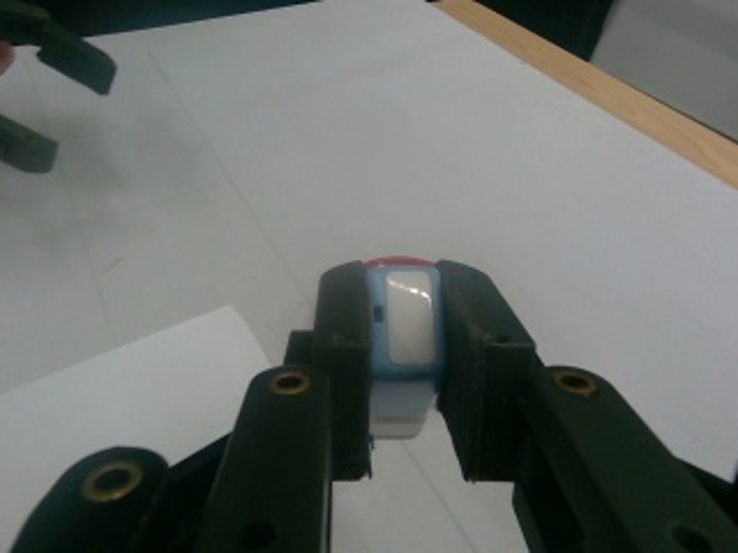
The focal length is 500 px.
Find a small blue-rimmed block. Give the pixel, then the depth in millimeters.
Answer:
(407, 335), 91 millimeters

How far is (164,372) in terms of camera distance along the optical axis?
0.728 ft

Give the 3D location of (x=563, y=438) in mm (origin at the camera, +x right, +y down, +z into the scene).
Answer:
(24, 20, 61)

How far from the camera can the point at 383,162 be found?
1.114ft

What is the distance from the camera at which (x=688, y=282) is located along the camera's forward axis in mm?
283

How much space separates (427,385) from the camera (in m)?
0.091

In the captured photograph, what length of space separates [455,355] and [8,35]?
31.1cm

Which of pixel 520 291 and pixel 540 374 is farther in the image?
pixel 520 291

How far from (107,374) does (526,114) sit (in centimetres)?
34.2

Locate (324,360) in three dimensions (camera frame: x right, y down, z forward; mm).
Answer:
(-7, 13, 75)

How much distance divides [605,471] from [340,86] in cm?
39.5

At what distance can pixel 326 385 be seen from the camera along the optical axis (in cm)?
7.0

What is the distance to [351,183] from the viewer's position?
32.2cm

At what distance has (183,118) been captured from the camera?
0.359 meters

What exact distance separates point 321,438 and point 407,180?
11.10 inches

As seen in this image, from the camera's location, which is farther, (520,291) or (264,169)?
(264,169)

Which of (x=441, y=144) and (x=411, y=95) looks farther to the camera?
(x=411, y=95)

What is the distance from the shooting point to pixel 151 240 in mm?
276
